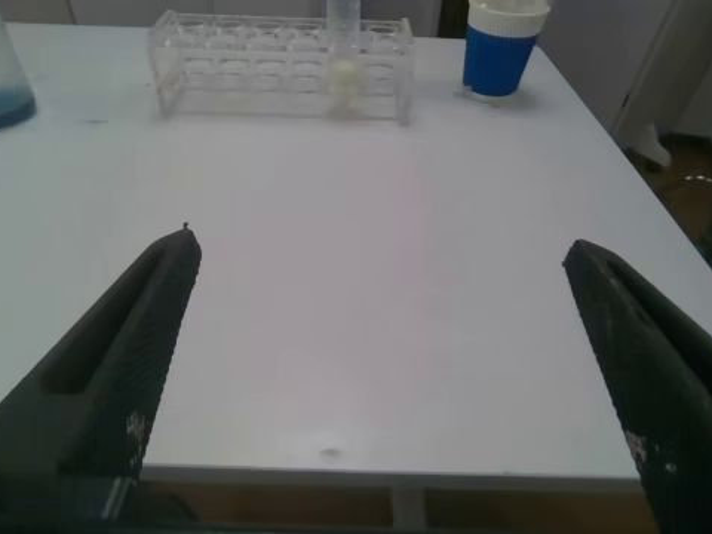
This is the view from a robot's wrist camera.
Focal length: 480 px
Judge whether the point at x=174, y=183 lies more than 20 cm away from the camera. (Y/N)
Y

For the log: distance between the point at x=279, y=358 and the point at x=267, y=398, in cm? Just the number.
2.6

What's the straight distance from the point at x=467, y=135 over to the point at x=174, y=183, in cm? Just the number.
26.9

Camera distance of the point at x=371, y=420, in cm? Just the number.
24.4

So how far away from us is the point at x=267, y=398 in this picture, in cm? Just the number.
24.9

